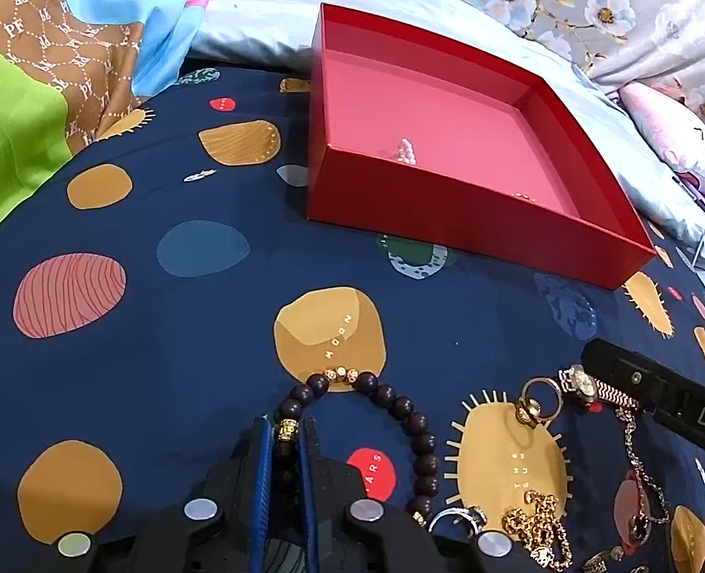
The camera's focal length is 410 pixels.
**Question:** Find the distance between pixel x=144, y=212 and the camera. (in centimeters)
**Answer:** Maybe 18.3 cm.

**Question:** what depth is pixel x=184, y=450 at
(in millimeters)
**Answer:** 113 mm or so.

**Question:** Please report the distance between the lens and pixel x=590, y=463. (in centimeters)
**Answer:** Close to 16.1 cm.

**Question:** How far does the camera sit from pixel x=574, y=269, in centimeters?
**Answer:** 24.8 cm or so.

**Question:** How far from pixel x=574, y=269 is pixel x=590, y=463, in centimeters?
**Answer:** Just about 13.1 cm.

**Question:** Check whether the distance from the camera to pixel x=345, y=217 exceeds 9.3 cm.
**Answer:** Yes

